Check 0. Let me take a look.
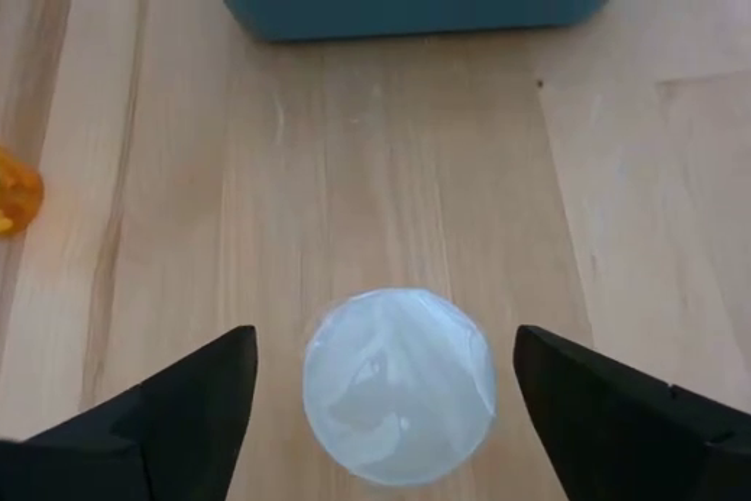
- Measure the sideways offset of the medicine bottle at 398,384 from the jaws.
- 0.3 cm right
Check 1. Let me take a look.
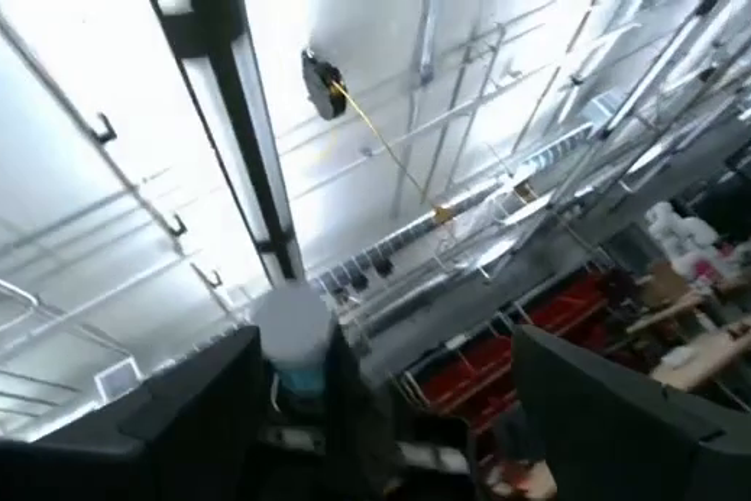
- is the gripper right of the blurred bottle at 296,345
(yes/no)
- Yes
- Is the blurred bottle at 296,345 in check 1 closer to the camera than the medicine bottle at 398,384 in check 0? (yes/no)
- No
